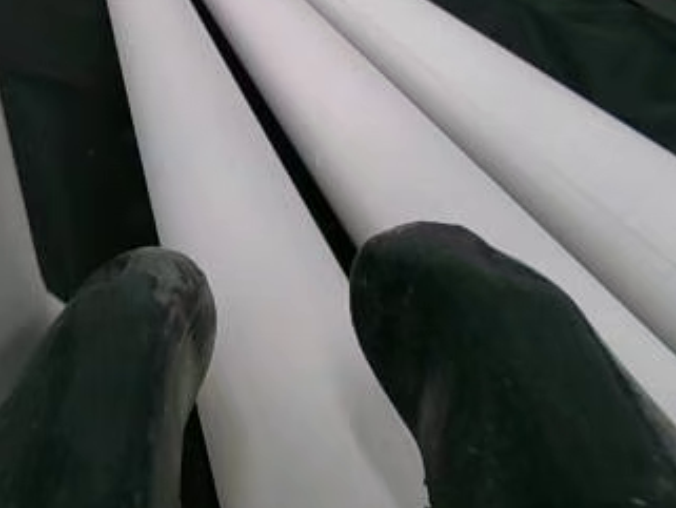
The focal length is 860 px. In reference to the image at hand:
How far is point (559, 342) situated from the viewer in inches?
2.84

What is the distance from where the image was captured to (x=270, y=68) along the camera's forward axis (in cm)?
24.3

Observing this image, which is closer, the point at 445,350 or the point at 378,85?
the point at 445,350

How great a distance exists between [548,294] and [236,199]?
0.359 ft

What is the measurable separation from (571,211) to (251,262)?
7.2cm

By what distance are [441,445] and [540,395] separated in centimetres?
1.3

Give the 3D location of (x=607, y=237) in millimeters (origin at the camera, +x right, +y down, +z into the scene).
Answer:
(53, -4, 180)

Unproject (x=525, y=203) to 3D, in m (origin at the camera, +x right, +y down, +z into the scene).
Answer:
(0.041, -0.012, 0.199)

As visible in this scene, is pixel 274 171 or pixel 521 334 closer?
pixel 521 334

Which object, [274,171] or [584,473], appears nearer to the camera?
[584,473]

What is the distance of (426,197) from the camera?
18.4 cm

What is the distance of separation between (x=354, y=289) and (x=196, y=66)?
0.144m

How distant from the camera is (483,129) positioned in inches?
8.51

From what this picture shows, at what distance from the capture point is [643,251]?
0.569 feet

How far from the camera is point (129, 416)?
65mm

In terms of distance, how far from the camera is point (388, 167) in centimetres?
19.7

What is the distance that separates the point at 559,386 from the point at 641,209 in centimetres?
12.2

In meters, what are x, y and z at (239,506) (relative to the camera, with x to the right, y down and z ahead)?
(-0.014, 0.034, 0.119)

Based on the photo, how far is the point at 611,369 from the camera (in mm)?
71

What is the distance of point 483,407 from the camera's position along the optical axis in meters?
0.071
